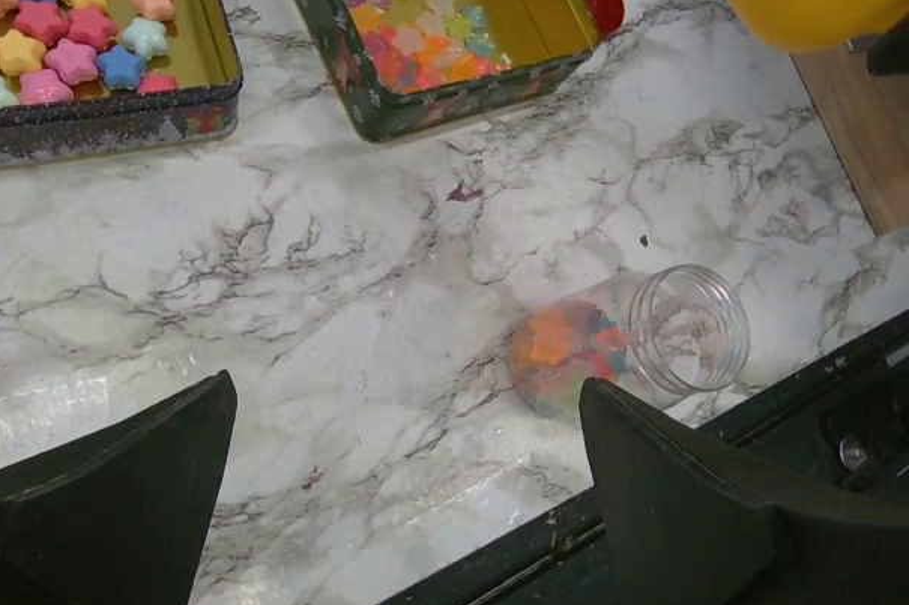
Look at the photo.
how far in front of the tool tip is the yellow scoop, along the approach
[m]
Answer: 0.160m
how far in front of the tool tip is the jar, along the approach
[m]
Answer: 0.082m
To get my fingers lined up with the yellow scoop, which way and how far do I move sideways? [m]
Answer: 0.154m to the right
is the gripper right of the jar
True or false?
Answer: False
